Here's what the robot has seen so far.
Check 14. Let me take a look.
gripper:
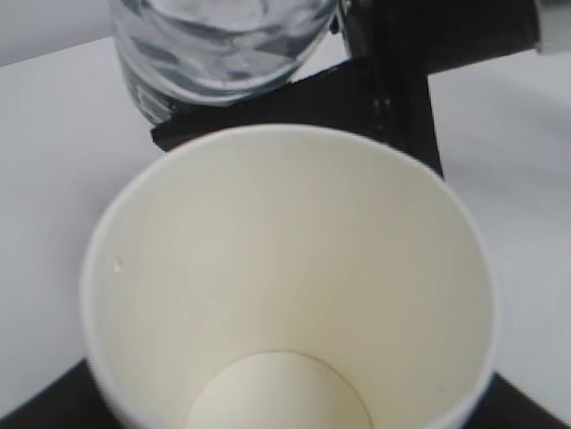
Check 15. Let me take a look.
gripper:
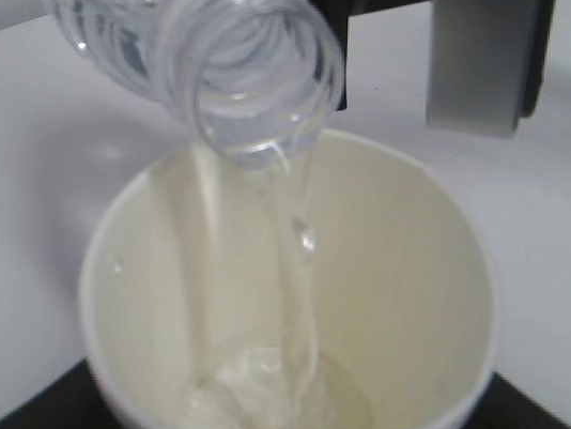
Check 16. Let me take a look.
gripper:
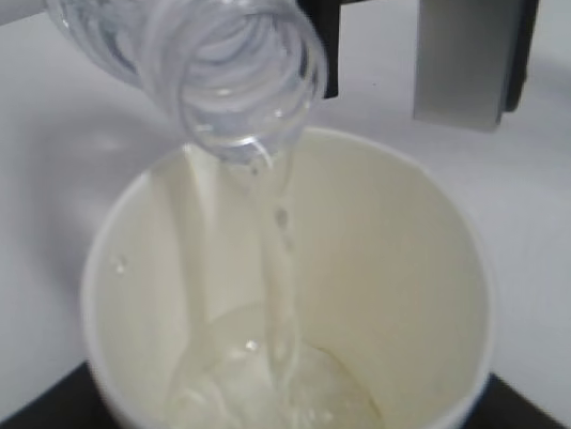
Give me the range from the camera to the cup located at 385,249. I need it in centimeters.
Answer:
12.5 cm
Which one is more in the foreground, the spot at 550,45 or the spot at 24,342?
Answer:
the spot at 24,342
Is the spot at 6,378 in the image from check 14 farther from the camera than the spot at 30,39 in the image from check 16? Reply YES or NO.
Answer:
NO
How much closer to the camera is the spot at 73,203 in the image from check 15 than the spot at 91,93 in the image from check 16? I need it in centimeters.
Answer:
7.1 cm
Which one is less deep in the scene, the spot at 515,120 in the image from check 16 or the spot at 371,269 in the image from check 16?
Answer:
the spot at 371,269 in the image from check 16
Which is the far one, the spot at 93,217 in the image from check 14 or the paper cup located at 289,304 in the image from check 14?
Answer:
the spot at 93,217 in the image from check 14
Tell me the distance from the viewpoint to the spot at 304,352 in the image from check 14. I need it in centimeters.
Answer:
15.5 cm
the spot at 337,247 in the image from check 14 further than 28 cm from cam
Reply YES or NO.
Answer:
NO
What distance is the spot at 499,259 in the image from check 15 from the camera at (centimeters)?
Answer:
23.7 cm
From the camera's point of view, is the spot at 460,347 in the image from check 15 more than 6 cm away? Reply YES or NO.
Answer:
YES
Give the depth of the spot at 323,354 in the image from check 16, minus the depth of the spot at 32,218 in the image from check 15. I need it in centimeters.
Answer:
-8.5 cm
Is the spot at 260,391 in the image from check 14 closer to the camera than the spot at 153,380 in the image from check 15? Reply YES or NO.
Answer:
NO
